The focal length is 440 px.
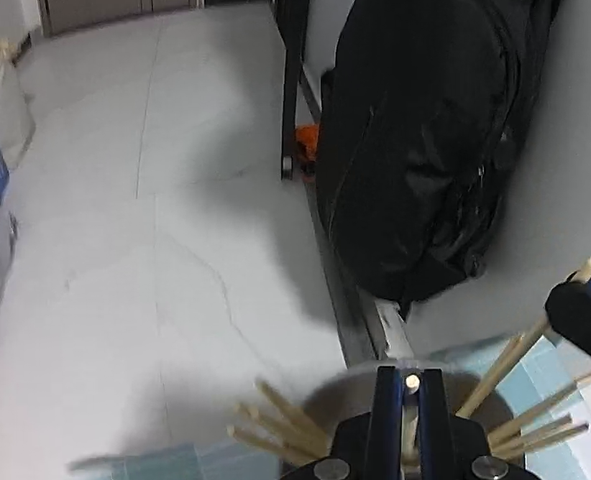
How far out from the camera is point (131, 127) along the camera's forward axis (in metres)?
1.36

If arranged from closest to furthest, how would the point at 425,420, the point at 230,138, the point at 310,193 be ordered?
1. the point at 425,420
2. the point at 310,193
3. the point at 230,138

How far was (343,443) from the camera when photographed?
87 mm

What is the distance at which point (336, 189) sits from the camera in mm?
562

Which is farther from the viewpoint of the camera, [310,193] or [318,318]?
[310,193]

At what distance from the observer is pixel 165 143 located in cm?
129.3

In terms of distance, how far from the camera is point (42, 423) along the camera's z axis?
0.73 meters

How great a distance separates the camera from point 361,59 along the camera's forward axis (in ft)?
1.44

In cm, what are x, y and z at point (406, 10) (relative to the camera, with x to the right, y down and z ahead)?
(8.6, -20.5, 34.6)

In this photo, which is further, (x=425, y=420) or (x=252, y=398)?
(x=252, y=398)

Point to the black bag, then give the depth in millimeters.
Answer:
(443,108), 334 millimeters

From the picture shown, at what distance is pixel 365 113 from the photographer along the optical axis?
1.484ft

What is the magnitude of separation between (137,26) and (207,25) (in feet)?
1.29

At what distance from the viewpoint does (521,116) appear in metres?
0.35

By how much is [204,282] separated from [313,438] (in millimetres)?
823

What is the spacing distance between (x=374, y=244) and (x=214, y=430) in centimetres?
48.1

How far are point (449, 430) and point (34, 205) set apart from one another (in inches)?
52.40

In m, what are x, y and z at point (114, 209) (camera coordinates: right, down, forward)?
(-0.486, -0.086, 1.112)
